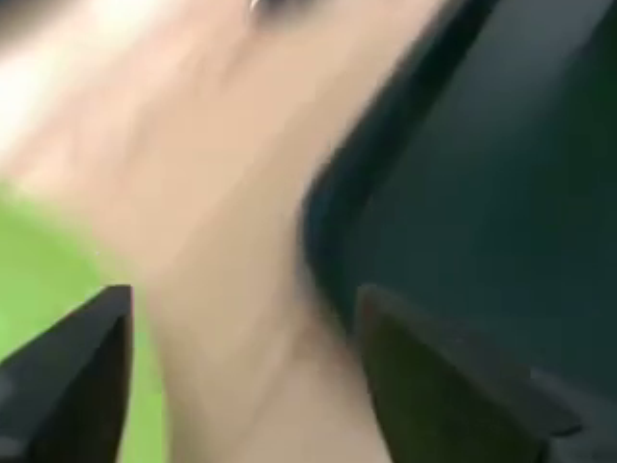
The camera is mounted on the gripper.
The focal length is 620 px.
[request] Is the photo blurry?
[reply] Yes, the photo is blurry.
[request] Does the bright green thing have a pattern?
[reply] No, it looks plain, with no visible pattern.
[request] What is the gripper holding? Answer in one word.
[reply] Nothing
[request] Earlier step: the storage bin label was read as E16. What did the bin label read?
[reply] The bin label read E16.
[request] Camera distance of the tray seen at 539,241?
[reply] 27.9 cm
